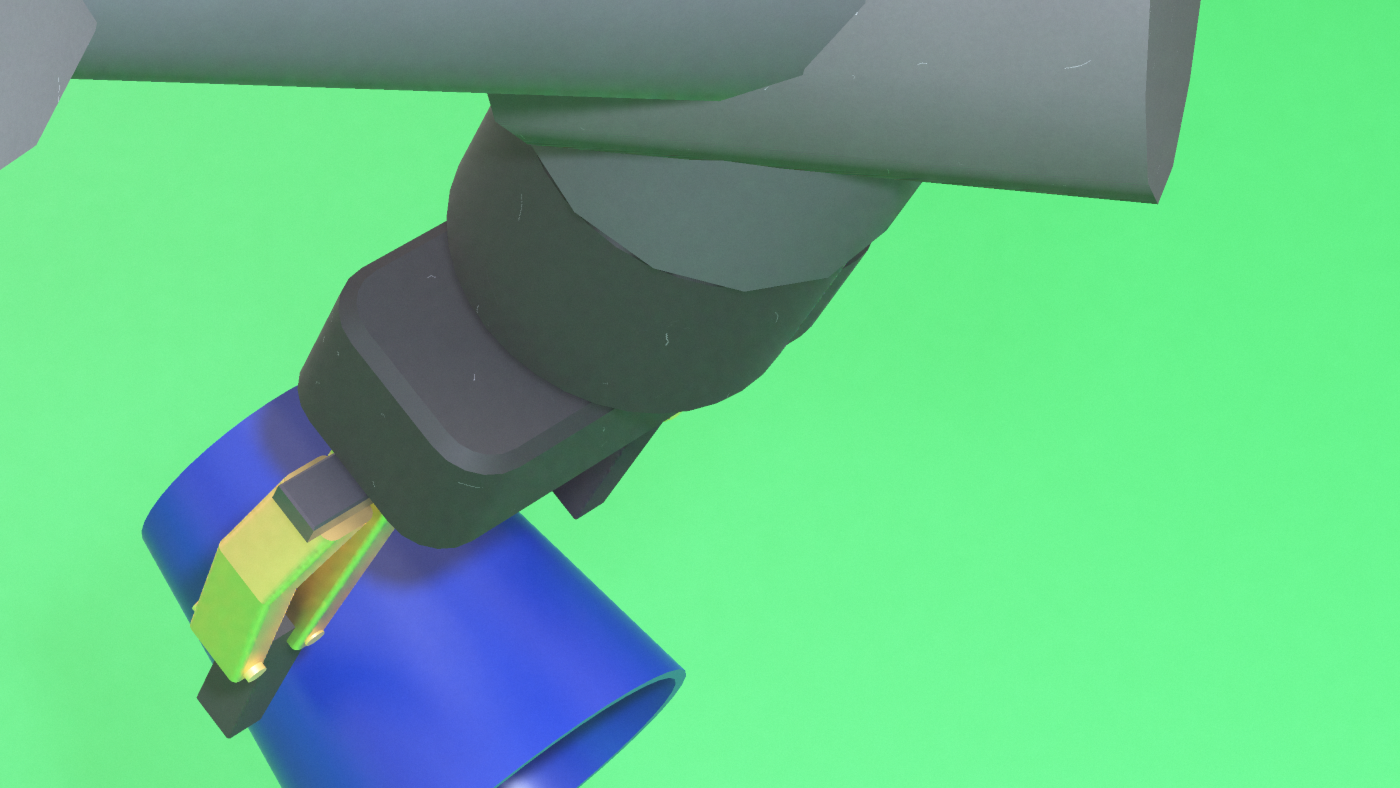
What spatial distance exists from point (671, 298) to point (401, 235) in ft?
4.93

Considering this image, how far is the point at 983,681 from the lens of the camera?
154.8 cm

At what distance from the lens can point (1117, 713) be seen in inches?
59.92

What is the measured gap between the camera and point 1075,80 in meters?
0.53

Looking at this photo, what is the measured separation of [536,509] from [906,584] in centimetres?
18.9

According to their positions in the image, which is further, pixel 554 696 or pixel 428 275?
pixel 554 696

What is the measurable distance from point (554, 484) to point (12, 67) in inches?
10.50

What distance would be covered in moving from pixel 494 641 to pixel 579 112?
0.23 meters

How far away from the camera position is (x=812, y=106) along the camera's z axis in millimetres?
551

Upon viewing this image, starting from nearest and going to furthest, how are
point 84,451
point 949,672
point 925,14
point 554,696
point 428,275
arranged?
1. point 925,14
2. point 428,275
3. point 554,696
4. point 949,672
5. point 84,451

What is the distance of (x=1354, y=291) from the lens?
206.9 centimetres

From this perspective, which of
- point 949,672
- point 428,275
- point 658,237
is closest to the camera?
point 658,237

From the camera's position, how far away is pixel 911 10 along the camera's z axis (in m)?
0.53

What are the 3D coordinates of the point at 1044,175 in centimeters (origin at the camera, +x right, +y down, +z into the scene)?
(5.3, -3.4, 55.6)

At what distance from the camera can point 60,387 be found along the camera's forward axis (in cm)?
185.6

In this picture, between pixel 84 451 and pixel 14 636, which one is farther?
pixel 84 451

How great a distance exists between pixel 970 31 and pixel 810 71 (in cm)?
2.6

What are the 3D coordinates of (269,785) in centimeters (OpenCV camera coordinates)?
(-17.1, 15.5, 143.5)

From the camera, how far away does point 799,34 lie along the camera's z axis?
53.3 cm

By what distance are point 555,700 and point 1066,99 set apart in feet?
0.87

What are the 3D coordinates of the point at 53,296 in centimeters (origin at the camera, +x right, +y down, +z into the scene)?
(-35.6, -5.4, 199.2)

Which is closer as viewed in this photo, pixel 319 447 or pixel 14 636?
pixel 319 447

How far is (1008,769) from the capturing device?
4.817 ft
